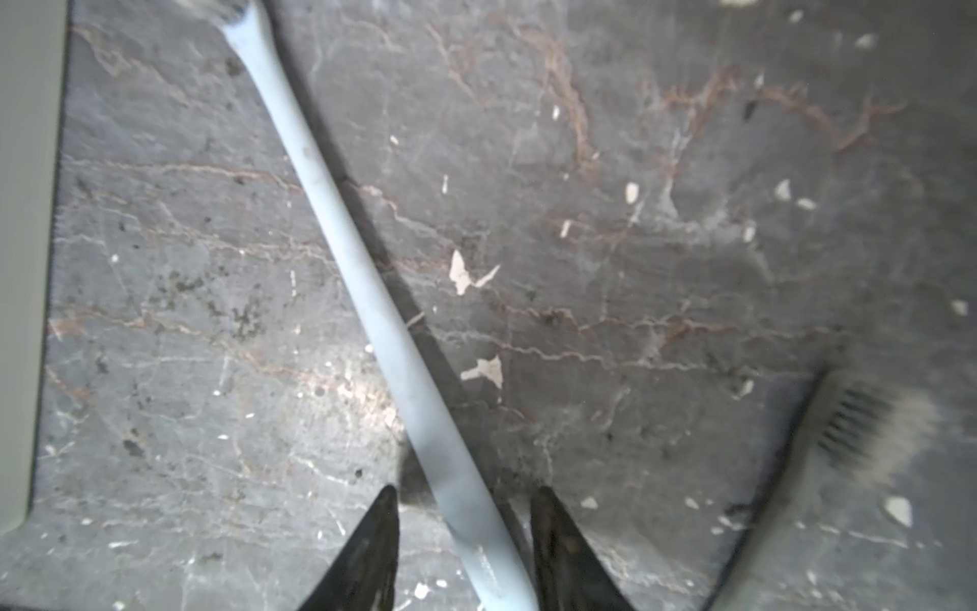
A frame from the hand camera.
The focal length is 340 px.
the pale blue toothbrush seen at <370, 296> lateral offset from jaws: Left: 1 inch
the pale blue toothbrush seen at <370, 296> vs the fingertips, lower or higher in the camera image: Higher
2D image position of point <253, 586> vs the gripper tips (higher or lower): Lower
